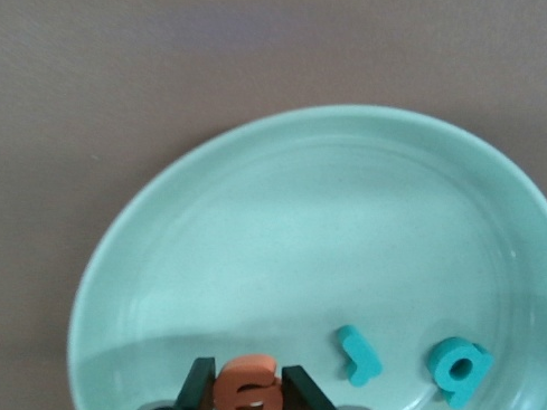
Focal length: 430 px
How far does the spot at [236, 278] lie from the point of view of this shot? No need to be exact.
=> Around 175 mm.
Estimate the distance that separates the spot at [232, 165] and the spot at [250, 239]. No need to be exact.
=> Around 31 mm.
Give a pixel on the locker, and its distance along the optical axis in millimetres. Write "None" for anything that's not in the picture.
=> None
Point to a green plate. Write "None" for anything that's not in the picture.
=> [326, 216]
